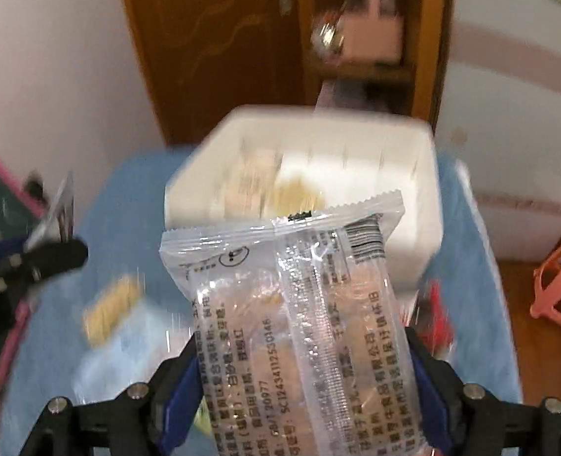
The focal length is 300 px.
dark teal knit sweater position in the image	Not visible
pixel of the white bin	<408, 167>
